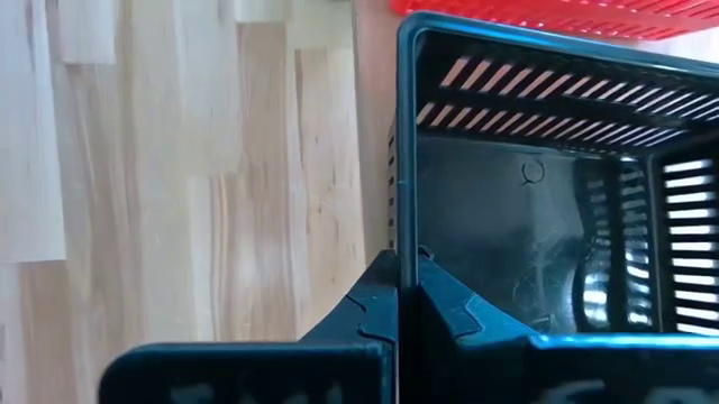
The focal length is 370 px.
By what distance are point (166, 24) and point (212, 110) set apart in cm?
7.2

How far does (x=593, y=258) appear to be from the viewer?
0.18 m

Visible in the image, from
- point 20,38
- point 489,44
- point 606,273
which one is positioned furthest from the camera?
point 20,38

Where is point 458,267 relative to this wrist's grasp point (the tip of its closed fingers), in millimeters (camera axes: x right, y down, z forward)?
(31, 11, 56)

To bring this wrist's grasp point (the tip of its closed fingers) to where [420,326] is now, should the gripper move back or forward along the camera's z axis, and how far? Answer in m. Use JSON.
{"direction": "back", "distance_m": 0.027}

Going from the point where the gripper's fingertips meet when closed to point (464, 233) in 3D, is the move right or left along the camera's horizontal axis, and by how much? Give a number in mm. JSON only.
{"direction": "right", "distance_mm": 35}

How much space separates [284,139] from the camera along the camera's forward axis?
0.29 m

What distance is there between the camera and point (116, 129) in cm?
27.1

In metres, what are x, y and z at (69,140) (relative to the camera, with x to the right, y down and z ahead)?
(-0.219, -0.046, 0.266)

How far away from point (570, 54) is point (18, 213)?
355 mm

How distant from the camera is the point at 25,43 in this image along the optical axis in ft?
0.85

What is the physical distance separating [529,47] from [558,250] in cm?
10.6

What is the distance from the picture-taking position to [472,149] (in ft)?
0.57

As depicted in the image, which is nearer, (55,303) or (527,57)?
(527,57)

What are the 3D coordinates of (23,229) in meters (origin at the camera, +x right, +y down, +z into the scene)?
(-0.251, 0.019, 0.264)

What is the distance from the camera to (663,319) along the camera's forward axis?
18.4 centimetres

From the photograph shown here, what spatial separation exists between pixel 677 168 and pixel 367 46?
0.17m

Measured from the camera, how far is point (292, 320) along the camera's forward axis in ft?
0.97

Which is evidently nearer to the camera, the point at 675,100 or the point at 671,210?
the point at 675,100

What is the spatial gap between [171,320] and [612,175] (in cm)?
31.3

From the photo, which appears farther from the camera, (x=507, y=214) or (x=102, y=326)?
(x=102, y=326)

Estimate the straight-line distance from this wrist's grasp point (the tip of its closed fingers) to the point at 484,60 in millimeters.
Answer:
72

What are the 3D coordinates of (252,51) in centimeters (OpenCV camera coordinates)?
(-8.9, -11.9, 28.4)

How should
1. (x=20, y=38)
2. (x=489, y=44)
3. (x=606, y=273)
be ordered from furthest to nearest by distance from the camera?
(x=20, y=38) → (x=606, y=273) → (x=489, y=44)

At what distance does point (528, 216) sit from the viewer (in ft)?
0.58

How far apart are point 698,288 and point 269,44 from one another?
31.1 cm

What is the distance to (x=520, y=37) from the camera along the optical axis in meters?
0.11
